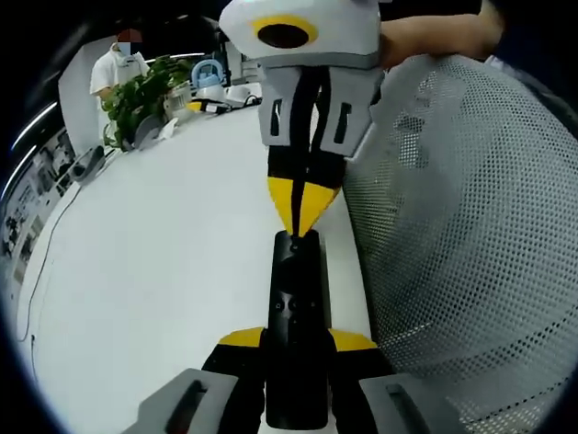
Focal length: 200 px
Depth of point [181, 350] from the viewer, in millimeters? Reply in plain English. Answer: The distance between the lens and point [181, 350] is 105 millimeters.
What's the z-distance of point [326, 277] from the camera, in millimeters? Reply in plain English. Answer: The camera is separated from point [326, 277] by 147 millimeters.
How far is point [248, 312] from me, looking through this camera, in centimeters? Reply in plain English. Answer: The z-distance from the camera to point [248, 312] is 12.9 centimeters.
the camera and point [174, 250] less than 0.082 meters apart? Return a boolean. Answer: false
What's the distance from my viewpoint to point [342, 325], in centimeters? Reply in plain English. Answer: Point [342, 325] sits 11.8 centimeters from the camera.
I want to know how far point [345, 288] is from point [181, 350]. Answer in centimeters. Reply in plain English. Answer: Taking depth into account, point [345, 288] and point [181, 350] are 13.9 centimeters apart.
